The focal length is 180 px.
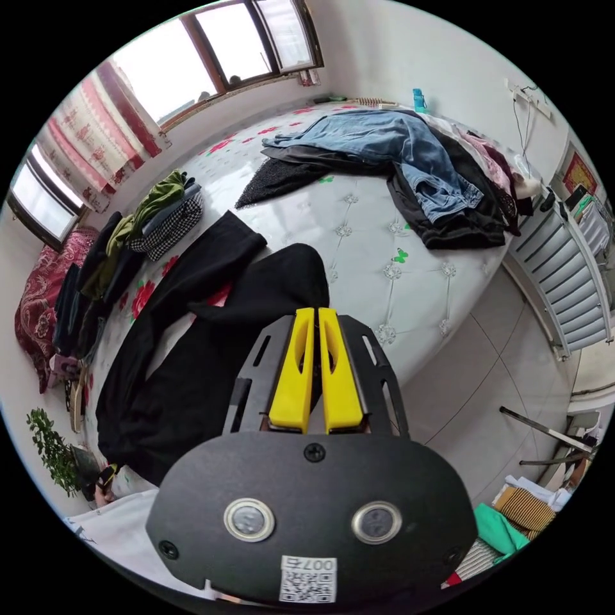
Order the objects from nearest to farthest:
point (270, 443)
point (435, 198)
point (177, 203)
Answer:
1. point (270, 443)
2. point (435, 198)
3. point (177, 203)

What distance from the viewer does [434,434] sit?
80.3cm

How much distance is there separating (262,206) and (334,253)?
271 mm

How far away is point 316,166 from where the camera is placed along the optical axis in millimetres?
427

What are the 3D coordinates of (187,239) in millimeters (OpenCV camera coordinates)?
(-392, -240, 473)

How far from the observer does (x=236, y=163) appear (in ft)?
2.01

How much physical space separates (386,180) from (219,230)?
18.89 inches

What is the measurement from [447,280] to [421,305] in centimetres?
8.0

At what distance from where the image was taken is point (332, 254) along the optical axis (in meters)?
0.34

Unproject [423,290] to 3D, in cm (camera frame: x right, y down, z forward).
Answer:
(19.9, -4.1, 27.5)

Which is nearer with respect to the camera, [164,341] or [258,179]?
[164,341]

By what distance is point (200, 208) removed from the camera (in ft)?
1.51

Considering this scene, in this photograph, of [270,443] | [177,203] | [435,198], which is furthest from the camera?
[177,203]

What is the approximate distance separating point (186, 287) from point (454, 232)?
579 mm

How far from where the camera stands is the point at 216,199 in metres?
0.52

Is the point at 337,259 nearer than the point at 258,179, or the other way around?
the point at 337,259

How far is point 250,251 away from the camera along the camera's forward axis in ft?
1.17

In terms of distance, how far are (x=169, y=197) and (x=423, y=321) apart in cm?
68.5

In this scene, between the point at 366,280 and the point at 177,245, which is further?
the point at 177,245

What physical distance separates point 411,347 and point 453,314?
0.351 feet

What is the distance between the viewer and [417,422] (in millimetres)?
862

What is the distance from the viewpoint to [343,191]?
39.8cm

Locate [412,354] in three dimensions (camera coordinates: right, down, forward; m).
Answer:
(0.161, 0.063, 0.250)
